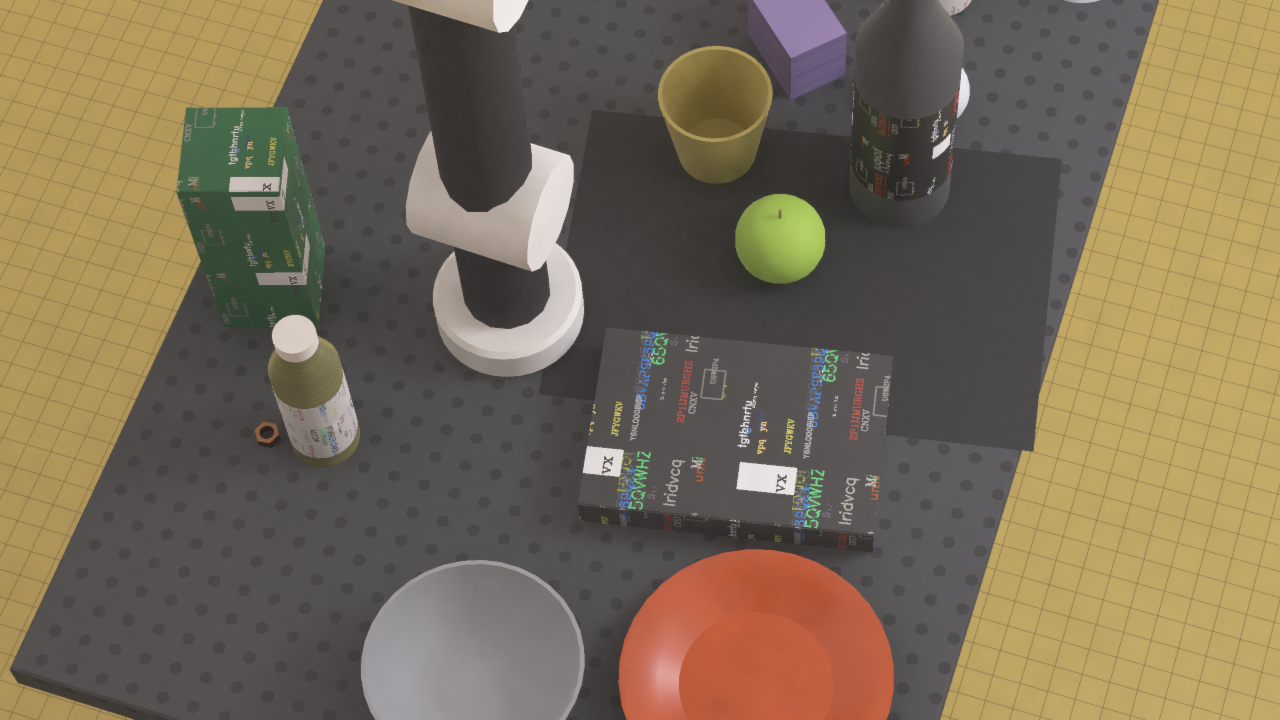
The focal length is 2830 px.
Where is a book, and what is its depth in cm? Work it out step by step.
Location: (737, 439)
Endpoints: (591, 423), (882, 454)
Apparent span = √((882 − 591)² + (454 − 423)²) = 293 px
Physical span ≈ 21.0 cm
Depth = focal length × physical span ÷ apparent span = 2830 × 21.0 ÷ 293 = 202.8 cm
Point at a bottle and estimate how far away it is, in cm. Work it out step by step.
Location: (312, 394)
Endpoints: (277, 402), (345, 379)
Apparent span = √((345 − 277)² + (402 − 379)²) = 72 px
Physical span ≈ 5.0 cm
Depth = focal length × physical span ÷ apparent span = 2830 × 5.0 ÷ 72 = 196.5 cm
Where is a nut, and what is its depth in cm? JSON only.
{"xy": [265, 428], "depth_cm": 207.2}
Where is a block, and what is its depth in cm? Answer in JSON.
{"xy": [798, 42], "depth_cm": 214.9}
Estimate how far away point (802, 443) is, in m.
2.021
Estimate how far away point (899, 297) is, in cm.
210.6
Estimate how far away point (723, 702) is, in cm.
195.6
